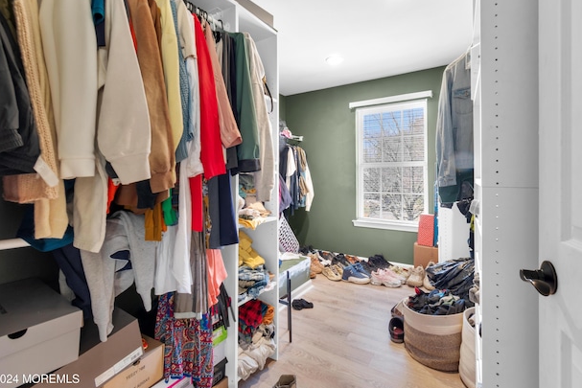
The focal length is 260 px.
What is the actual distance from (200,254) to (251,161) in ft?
1.51

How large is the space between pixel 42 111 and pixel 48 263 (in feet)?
2.65

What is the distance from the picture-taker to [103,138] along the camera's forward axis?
72 cm

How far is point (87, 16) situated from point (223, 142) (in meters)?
0.52

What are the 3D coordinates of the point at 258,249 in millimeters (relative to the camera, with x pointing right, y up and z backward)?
(-231, -394, -1854)

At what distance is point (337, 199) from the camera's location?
388 centimetres

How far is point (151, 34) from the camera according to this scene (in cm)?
84

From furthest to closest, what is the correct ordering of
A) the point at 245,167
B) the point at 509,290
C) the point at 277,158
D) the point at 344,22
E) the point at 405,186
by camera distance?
the point at 405,186
the point at 344,22
the point at 277,158
the point at 245,167
the point at 509,290

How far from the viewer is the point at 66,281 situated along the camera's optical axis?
0.89 meters

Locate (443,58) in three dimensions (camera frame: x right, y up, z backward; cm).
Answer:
(168, 149, -287)

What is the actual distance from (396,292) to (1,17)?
3.21 meters

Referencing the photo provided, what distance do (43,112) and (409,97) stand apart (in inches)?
137

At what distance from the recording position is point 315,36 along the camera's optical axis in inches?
95.7

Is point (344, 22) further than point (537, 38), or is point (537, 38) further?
point (344, 22)

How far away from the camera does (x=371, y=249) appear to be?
362 centimetres

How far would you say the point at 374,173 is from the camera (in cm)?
365

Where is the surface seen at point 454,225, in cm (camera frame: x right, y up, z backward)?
(173, -33, -276)

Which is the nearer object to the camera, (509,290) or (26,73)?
(26,73)

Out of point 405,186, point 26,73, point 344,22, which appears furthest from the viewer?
point 405,186

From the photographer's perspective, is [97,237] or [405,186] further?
[405,186]

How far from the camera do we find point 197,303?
1.10 meters

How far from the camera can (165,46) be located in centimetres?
91

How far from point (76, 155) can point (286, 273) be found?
192 centimetres
